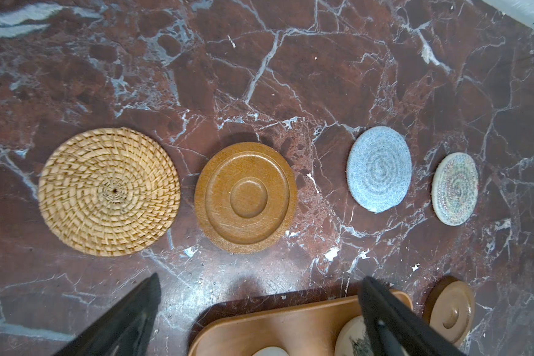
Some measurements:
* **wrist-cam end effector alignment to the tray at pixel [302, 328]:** Right 0.05 meters, then down 0.19 meters.
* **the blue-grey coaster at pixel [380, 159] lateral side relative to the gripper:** Right.
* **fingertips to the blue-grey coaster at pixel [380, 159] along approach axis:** 0.18 meters.
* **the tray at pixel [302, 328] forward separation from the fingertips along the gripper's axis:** 0.08 meters.
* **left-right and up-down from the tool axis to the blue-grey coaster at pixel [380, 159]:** Right 0.16 meters, then down 0.02 meters.
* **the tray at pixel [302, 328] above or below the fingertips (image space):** Below.
